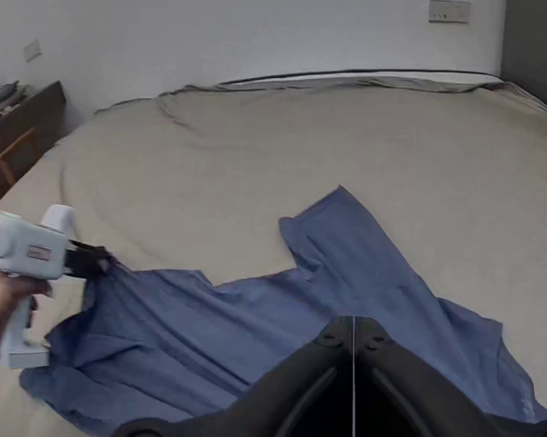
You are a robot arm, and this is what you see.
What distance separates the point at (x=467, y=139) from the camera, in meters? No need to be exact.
Close to 0.57 m.
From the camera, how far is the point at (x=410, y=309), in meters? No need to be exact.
I'd say 0.32 m.
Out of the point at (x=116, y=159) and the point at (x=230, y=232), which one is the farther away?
The farther one is the point at (x=116, y=159).
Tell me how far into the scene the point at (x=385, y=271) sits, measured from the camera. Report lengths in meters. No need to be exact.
0.37 m, roughly.
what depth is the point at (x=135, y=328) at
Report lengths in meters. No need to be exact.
It's 0.39 m away.
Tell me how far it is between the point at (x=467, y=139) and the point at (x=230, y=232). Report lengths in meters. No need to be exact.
Approximately 0.56 m.
